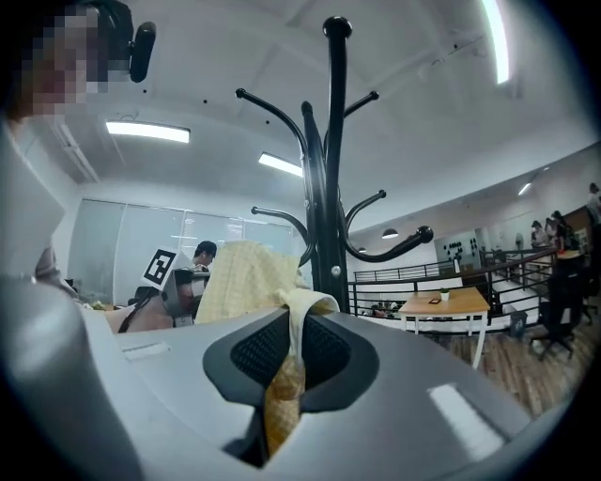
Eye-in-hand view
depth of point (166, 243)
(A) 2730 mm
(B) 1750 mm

(B)

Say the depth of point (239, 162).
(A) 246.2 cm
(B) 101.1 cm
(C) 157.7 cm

(A)

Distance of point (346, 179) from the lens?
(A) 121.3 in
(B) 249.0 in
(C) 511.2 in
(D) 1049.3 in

(A)

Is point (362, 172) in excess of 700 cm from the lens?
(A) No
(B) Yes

(A)

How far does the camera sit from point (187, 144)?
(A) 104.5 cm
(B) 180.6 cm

(B)

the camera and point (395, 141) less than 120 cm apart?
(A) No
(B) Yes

(A)

